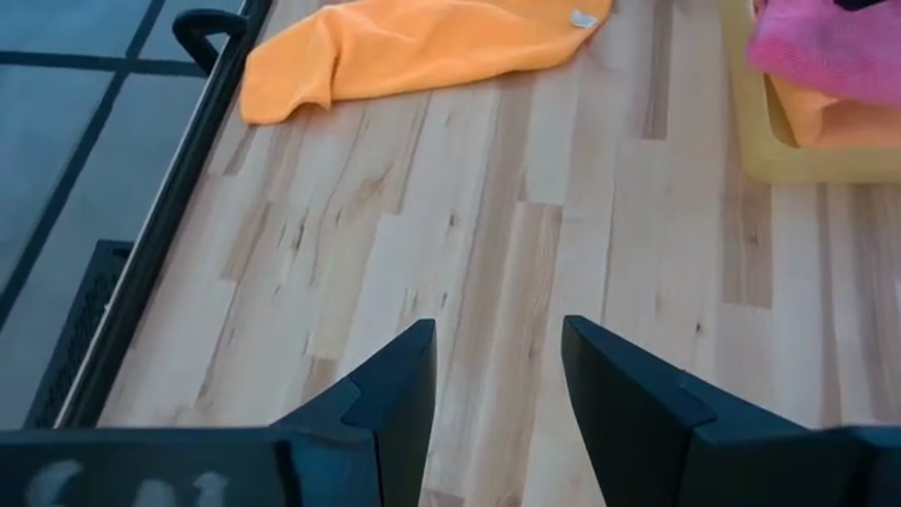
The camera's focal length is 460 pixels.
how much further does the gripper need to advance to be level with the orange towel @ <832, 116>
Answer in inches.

10.7 in

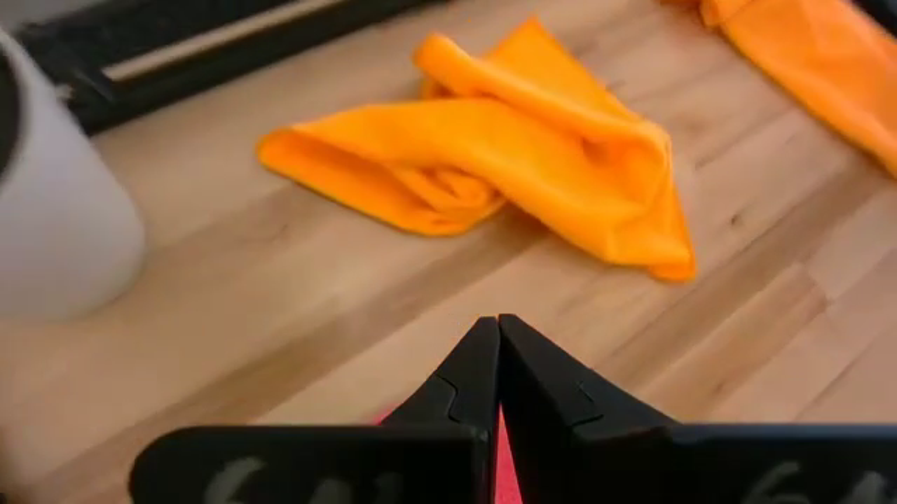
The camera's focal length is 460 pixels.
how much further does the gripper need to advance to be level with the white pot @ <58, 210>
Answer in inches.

3.7 in

